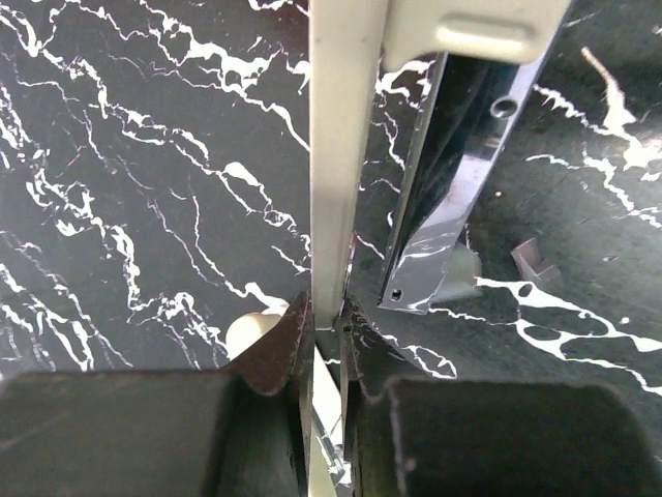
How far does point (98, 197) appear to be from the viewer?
0.309 m

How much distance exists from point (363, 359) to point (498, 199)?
0.120 m

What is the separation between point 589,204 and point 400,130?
0.086 meters

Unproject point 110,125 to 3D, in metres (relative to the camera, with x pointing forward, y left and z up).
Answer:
(0.291, 0.162, 0.092)

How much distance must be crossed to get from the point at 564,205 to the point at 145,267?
267mm

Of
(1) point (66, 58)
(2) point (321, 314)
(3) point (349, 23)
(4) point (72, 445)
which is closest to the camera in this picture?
(4) point (72, 445)

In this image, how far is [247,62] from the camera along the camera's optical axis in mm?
228

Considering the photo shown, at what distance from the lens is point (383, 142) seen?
0.197 m

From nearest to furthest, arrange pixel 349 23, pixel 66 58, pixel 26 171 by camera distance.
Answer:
1. pixel 349 23
2. pixel 66 58
3. pixel 26 171

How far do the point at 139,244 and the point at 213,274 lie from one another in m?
0.074

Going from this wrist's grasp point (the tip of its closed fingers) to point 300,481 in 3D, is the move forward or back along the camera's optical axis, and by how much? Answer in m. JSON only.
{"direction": "back", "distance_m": 0.055}

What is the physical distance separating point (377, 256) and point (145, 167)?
180mm

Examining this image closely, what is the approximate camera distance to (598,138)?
156 millimetres

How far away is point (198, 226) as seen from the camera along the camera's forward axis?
0.263m

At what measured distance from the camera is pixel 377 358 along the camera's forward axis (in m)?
0.087

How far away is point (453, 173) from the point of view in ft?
0.414

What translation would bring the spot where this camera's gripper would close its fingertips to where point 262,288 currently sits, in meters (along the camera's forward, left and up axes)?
(0.095, 0.041, -0.002)

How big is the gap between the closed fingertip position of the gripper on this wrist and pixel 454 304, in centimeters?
7.3

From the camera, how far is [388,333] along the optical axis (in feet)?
0.686

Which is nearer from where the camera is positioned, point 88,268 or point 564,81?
point 564,81

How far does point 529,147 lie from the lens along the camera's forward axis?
16.8cm

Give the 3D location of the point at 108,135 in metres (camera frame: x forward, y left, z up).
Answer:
(0.294, 0.165, 0.086)

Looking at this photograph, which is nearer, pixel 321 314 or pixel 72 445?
pixel 72 445

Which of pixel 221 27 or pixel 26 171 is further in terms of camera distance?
pixel 26 171

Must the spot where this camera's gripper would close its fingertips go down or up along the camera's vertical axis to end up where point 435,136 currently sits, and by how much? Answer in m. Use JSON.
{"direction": "up", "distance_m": 0.054}

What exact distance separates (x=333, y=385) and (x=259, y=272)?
0.079m

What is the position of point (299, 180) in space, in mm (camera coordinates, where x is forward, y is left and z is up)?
(222, 18, 39)
